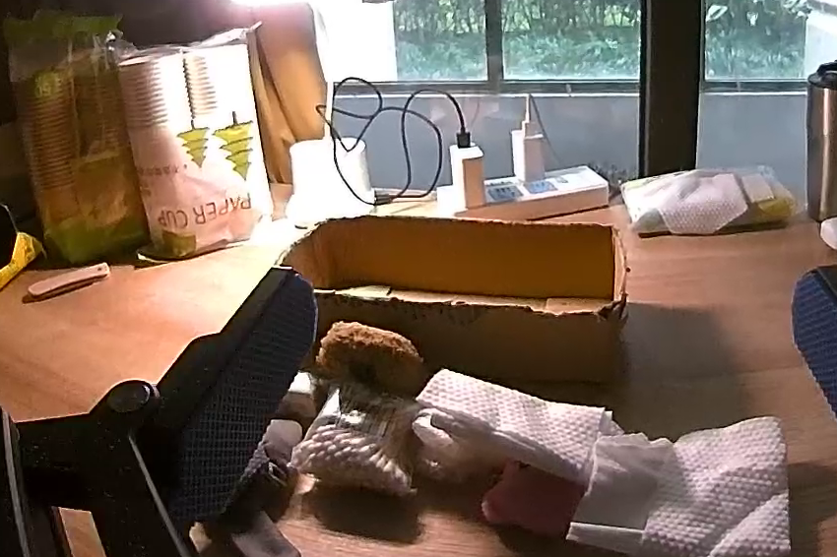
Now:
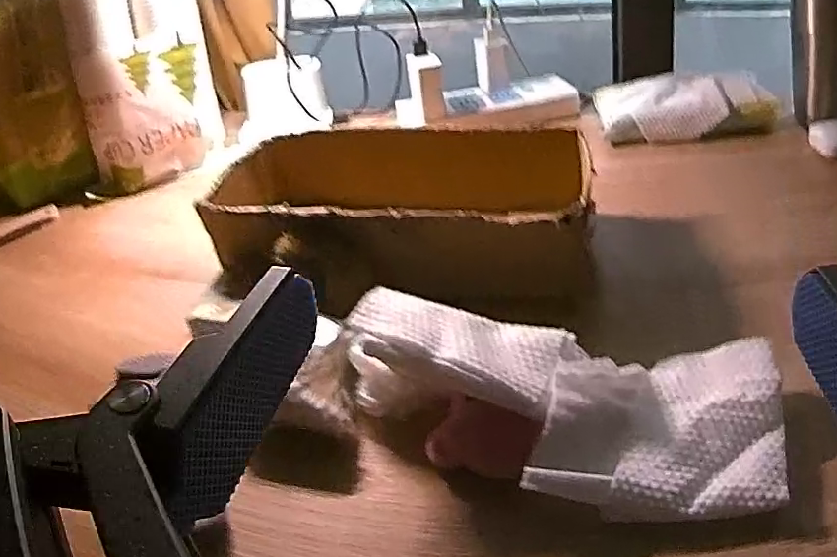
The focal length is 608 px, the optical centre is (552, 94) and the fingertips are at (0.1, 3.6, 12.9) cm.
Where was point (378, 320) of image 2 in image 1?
[444, 397]
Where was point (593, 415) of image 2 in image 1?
[627, 480]
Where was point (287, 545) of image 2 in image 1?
out of view
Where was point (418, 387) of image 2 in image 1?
[477, 455]
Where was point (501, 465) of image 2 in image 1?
[548, 522]
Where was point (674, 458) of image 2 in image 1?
[694, 516]
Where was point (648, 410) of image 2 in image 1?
[673, 477]
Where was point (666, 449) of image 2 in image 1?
[687, 509]
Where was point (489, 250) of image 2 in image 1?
[536, 338]
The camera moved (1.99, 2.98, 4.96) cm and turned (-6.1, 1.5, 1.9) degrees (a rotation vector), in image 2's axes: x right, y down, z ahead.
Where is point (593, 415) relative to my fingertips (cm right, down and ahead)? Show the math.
In image 1: (627, 480)
Lens distortion: too large to triangulate
Depth ~ 24.4 cm
Right of the camera ~ 1.8 cm
Down from the camera ~ 14.4 cm
Offset = (right, down, depth) - fingertips = (1.8, 14.4, 24.4) - (0.1, 3.6, 12.9) = (1.7, 10.8, 11.5) cm
Between the fingers? no
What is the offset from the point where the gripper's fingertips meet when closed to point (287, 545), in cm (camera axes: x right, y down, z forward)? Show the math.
In image 1: out of view, so can't triangulate
Depth ~ 19.3 cm
Right of the camera ~ -11.7 cm
Down from the camera ~ 19.9 cm
Offset = (right, down, depth) - fingertips = (-11.7, 19.9, 19.3) - (0.1, 3.6, 12.9) = (-11.8, 16.3, 6.4) cm
Between the fingers? no
